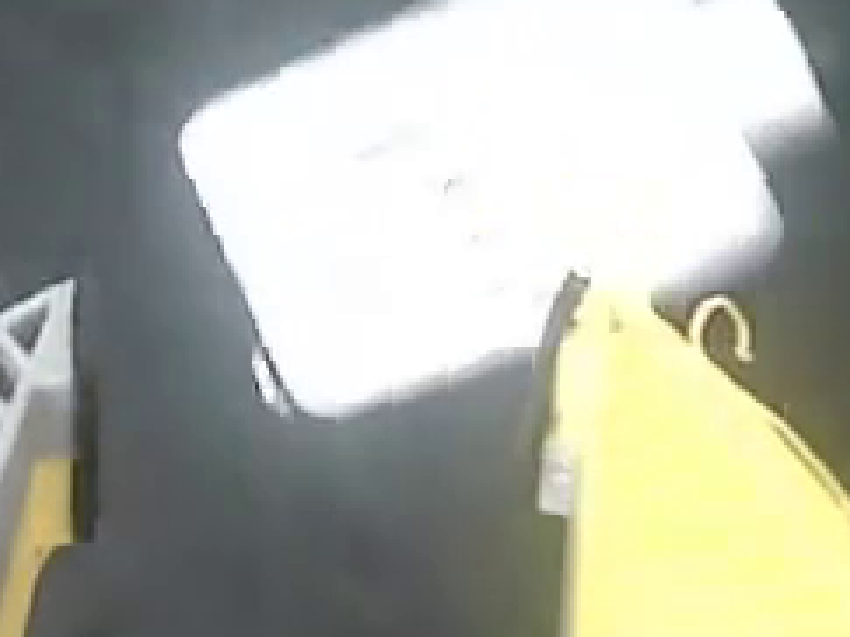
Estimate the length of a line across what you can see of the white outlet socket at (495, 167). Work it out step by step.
Real size ~ 6.1 cm
Opposite edges: (232, 269), (803, 49)
Size in the image = sqrt((803 - 232)**2 + (269 - 49)**2) = 612 px
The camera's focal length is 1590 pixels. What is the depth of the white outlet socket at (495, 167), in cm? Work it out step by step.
Distance from the camera = focal length * real size / size in the image = 1590 * 6.1 / 612 = 15.8 cm
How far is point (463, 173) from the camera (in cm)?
16.0
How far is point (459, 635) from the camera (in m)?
0.163
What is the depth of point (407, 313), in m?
0.163
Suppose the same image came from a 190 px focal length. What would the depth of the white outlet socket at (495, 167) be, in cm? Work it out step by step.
Distance from the camera = focal length * real size / size in the image = 190 * 6.1 / 612 = 1.9 cm
